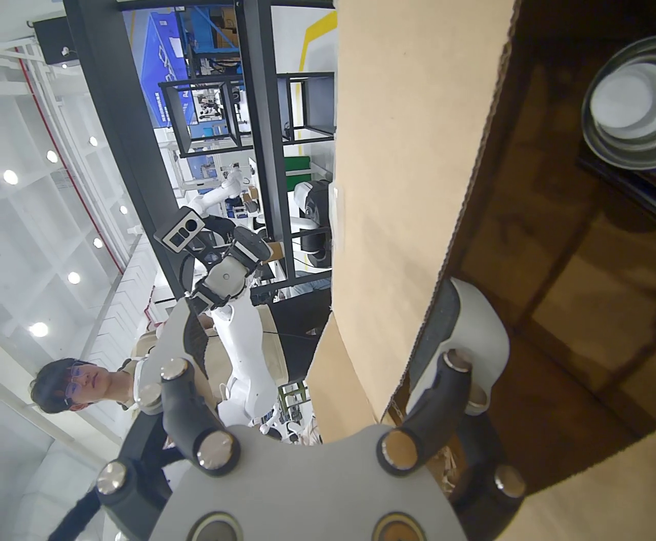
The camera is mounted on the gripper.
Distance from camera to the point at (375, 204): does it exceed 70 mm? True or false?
True.

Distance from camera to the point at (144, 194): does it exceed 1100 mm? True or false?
False.

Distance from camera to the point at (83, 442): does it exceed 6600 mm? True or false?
False.

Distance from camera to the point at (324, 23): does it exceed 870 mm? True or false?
True.

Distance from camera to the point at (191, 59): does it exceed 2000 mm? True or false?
True.

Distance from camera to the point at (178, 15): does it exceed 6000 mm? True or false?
False.

